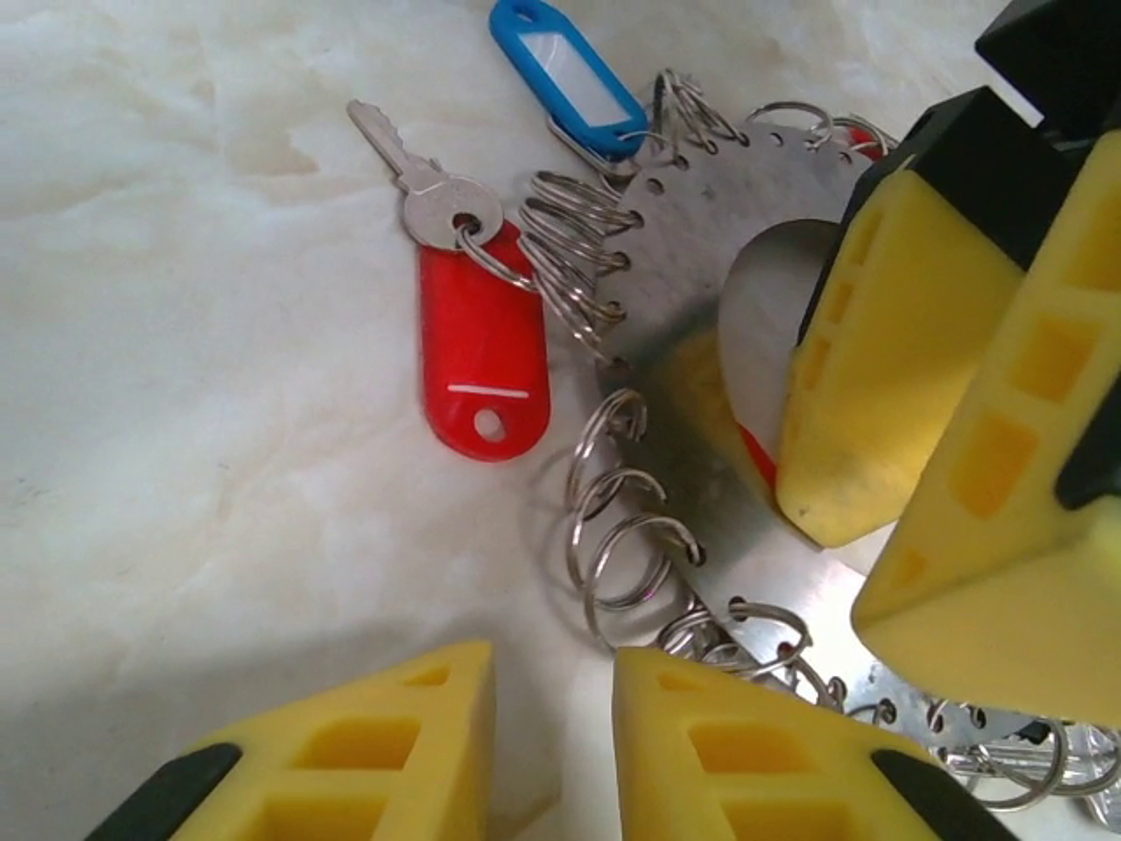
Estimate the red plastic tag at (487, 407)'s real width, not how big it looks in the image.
2.2 centimetres
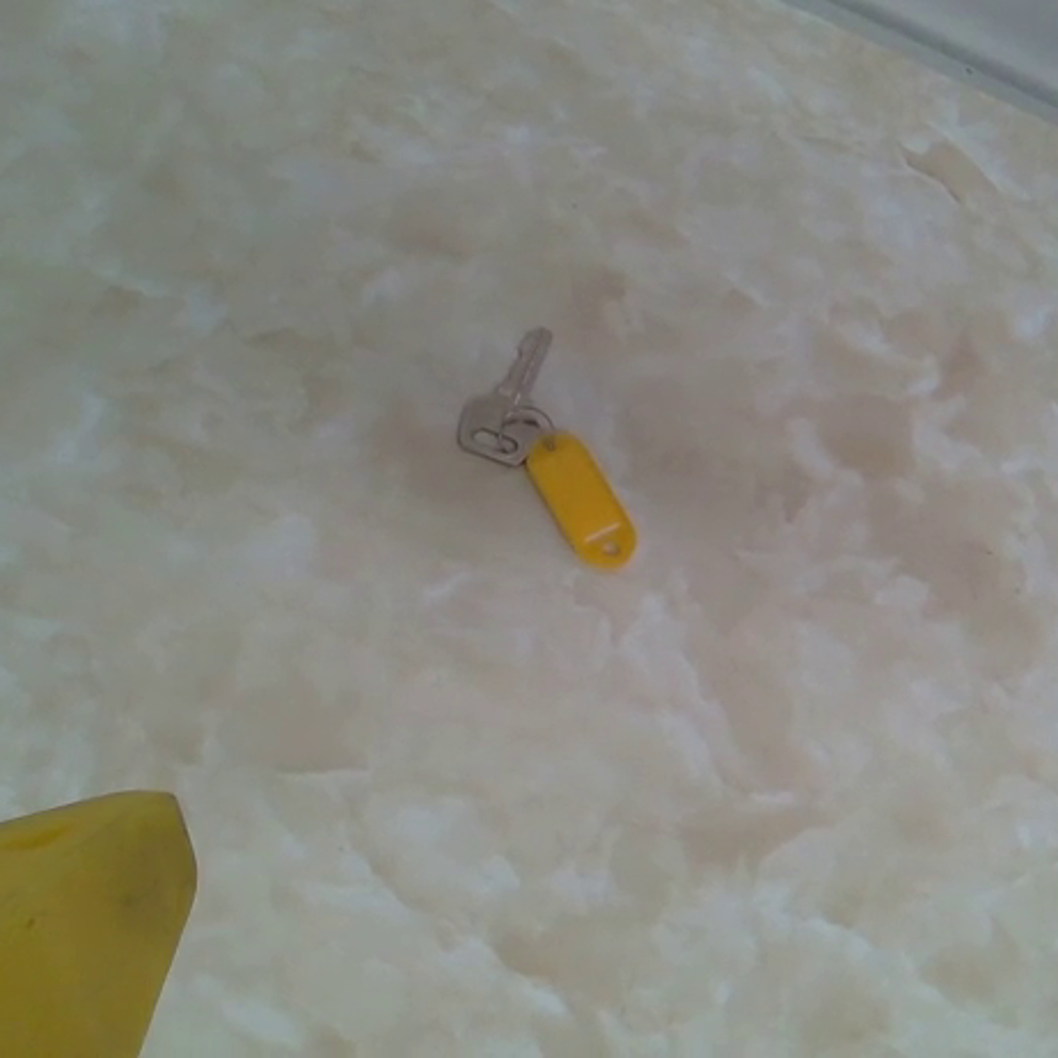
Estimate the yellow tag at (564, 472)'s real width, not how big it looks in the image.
2.0 centimetres
